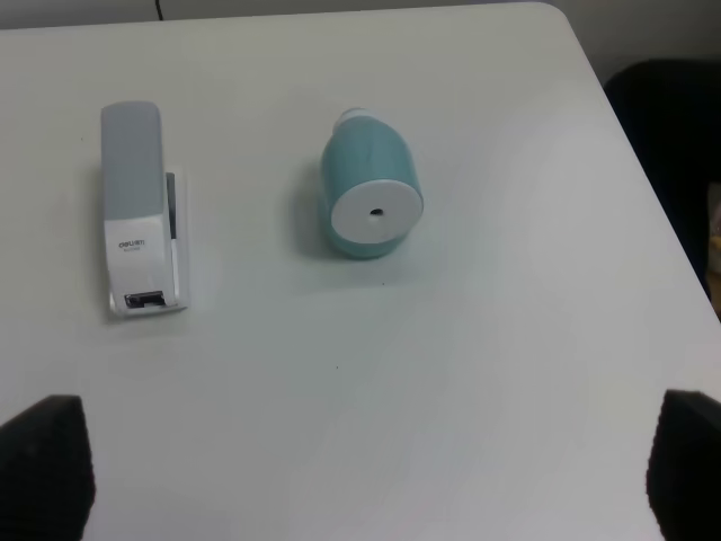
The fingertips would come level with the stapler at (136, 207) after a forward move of 0.299 m.
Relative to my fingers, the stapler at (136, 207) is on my left.
